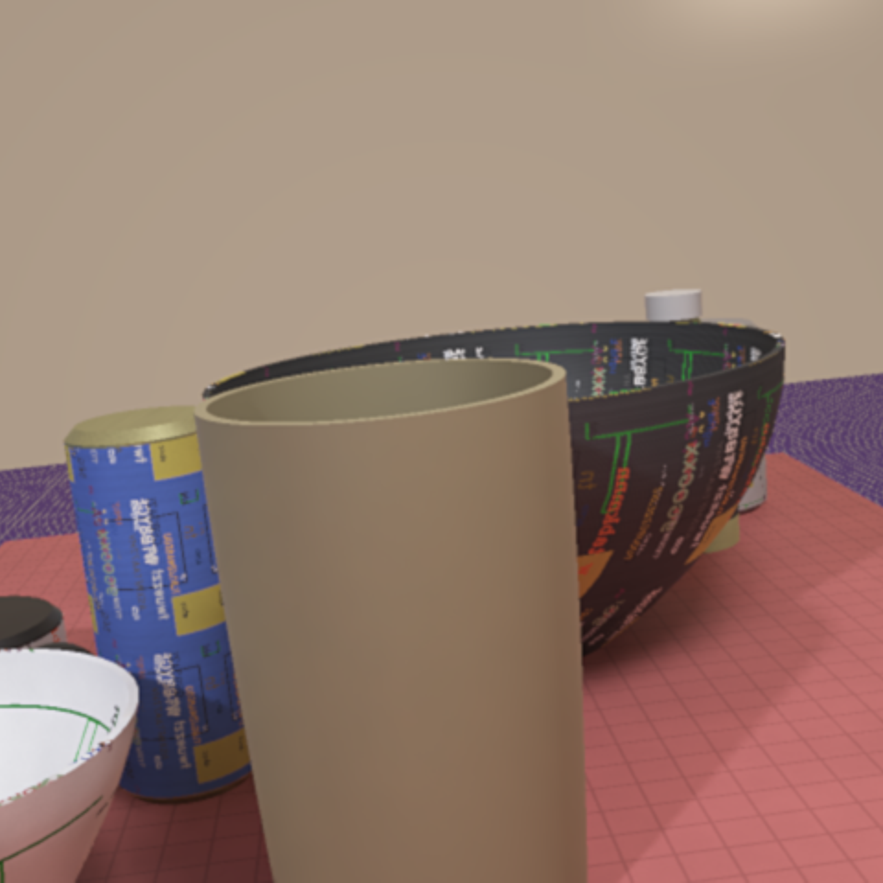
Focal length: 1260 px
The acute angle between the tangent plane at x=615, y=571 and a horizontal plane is 54 degrees.
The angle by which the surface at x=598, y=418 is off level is 85 degrees.
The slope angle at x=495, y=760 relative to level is 88 degrees.
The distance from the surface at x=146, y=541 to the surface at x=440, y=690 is 15.3 centimeters.
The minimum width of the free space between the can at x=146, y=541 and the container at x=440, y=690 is 5.6 centimeters.
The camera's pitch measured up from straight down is 79 degrees.
